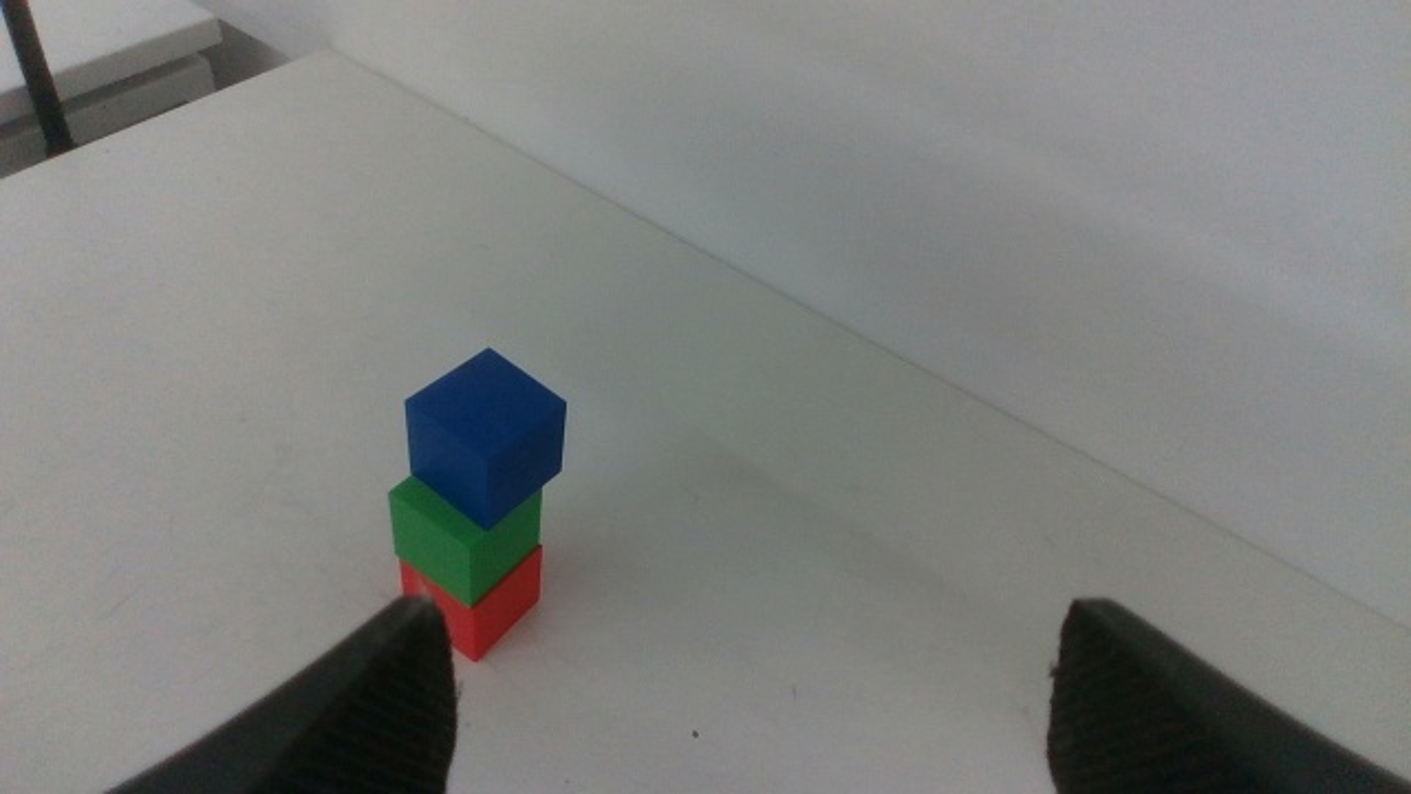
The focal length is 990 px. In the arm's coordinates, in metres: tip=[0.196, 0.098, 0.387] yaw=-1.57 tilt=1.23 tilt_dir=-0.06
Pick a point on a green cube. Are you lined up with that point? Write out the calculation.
Green cube: at (464, 554)
Going straight down, the gripper lands: below the image
Gap right in the image: about -0.075 m
Gap up in the image: about 0.233 m
Image right, in the arm's axes = (cos(yaw), sin(yaw)) = (cos(-1.57), sin(-1.57)) = (0.001, -1.000)
Image up, in the arm's axes = (-sin(yaw), cos(yaw)) = (1.000, 0.001)
Move = gap right * image right + gap up * image up = -0.075 * (0.001, -1.000) + 0.233 * (1.000, 0.001) = (0.233, 0.075) m
Target = tip + move = (0.196, 0.098) + (0.233, 0.075) = (0.429, 0.173) m
Length of the move = sqrt(0.233^2 + 0.075^2) = 0.245 m
Lined up (within 0.02 m)? 0.245 >= 0.02, so no
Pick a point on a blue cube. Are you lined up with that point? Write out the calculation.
Blue cube: at (488, 415)
Going straight down, the gripper lands: below the image
Gap right in the image: about -0.070 m
Gap up in the image: about 0.263 m
Image right, in the arm's axes = (cos(yaw), sin(yaw)) = (cos(-1.57), sin(-1.57)) = (0.001, -1.000)
Image up, in the arm's axes = (-sin(yaw), cos(yaw)) = (1.000, 0.001)
Move = gap right * image right + gap up * image up = -0.070 * (0.001, -1.000) + 0.263 * (1.000, 0.001) = (0.263, 0.070) m
Target = tip + move = (0.196, 0.098) + (0.263, 0.070) = (0.459, 0.168) m
Length of the move = sqrt(0.263^2 + 0.070^2) = 0.272 m
Lined up (within 0.02 m)? 0.272 >= 0.02, so no
